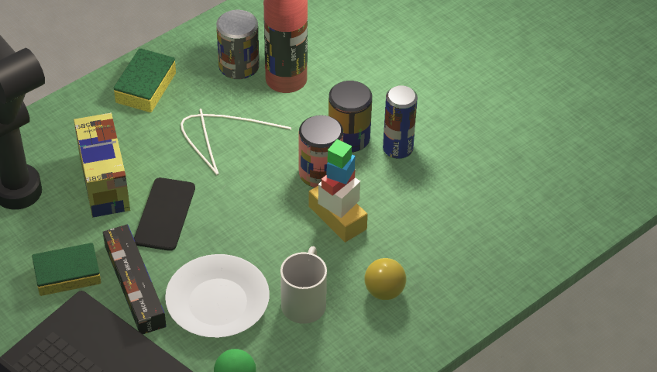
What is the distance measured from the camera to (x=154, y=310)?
7.760 ft

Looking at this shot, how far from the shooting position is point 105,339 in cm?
236.1

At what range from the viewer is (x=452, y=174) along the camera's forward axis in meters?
2.61

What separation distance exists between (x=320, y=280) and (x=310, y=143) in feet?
0.89

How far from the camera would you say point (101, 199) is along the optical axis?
2508 mm

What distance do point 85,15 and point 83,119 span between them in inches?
60.18

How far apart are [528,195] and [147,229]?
0.64m

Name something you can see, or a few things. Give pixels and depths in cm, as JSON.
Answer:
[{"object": "box", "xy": [134, 279], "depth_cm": 240.5}]

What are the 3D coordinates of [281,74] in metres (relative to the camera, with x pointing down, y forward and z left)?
(-0.197, 2.700, 0.083)

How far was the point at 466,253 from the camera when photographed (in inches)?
98.32

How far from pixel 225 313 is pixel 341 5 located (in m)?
0.75

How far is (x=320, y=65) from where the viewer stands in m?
2.78

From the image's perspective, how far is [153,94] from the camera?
2680 millimetres

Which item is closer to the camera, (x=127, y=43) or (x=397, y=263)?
(x=397, y=263)

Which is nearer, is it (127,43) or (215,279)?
(215,279)

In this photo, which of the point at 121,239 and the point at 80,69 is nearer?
the point at 121,239

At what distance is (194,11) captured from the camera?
4.05m

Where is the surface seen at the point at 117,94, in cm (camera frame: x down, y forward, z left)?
(-16.1, 269.2, 37.4)
